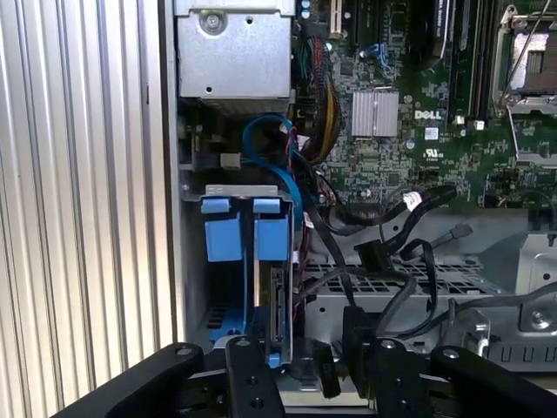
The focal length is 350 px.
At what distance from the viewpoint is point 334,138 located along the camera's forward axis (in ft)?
0.88

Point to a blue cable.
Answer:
(269, 165)

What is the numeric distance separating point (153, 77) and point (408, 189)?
284 millimetres

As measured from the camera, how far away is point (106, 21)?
0.34m

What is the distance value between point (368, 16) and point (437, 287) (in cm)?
25.2

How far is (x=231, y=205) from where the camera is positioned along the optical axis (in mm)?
217

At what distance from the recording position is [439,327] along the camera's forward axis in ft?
0.91

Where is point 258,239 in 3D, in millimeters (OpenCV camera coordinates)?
(-13, 17, 214)

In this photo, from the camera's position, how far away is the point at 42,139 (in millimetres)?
353

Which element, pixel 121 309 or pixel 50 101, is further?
pixel 121 309

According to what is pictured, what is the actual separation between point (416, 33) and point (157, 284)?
1.169ft

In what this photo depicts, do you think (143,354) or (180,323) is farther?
(143,354)

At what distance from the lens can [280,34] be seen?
7.40 inches

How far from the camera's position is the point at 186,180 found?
0.700ft

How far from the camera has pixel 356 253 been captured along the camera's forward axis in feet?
1.21

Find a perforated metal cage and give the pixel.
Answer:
[395, 286]

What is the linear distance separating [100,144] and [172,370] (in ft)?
1.07

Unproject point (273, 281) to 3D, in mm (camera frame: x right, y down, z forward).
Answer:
(-4, 45, 226)

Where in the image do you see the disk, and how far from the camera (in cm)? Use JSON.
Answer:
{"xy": [276, 313], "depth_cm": 22.9}

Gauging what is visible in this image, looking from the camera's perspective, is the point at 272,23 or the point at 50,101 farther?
the point at 50,101
